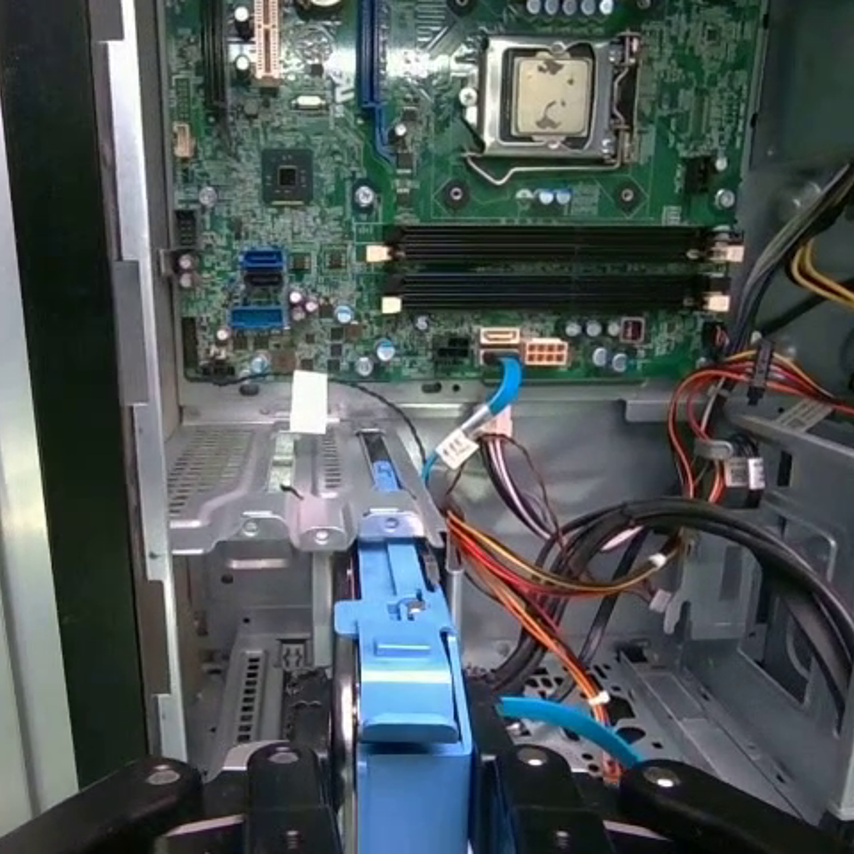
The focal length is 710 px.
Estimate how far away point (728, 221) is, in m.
0.308
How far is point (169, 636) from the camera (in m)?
0.179
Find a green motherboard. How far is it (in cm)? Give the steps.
Location: (427, 187)
Edges: (175, 190), (737, 190)
Span in the image = 737 - 175 = 562 px
True span ≈ 24.2 cm
Distance from the camera = focal length * true span / span in the image = 710 * 24.2 / 562 = 30.6 cm
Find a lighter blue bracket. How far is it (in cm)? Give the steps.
Location: (415, 742)
Edges: (359, 697), (463, 686)
Span in the image = sqrt((463 - 359)^2 + (697 - 686)^2) = 105 px
True span ≈ 2.0 cm
Distance from the camera = focal length * true span / span in the image = 710 * 2.0 / 105 = 13.5 cm
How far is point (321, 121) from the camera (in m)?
0.288
